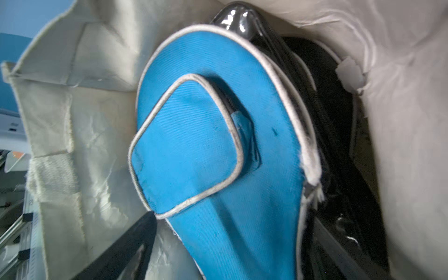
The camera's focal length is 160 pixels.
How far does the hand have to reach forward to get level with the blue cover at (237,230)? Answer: 0.6 centimetres.
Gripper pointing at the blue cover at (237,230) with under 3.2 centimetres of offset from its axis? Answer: Yep.
